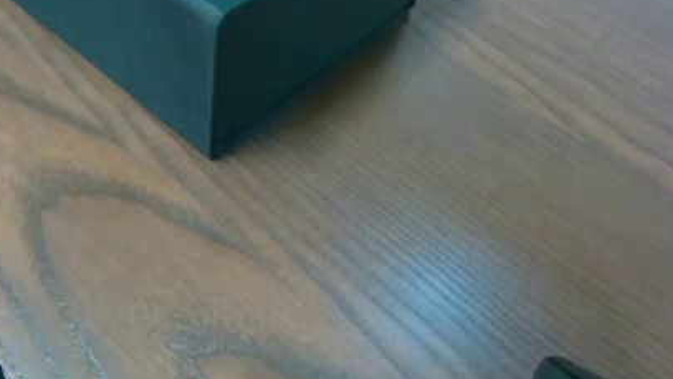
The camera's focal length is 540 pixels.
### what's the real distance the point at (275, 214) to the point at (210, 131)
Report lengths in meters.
0.046 meters or so.

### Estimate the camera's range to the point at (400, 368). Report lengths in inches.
Its depth is about 8.2 inches.

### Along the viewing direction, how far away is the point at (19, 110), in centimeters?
About 24.0 centimeters from the camera.

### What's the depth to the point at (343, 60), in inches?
Somewhere near 12.1 inches.

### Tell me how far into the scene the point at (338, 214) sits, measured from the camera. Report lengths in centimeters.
Approximately 24.5 centimeters.

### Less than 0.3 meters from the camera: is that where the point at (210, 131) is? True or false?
True

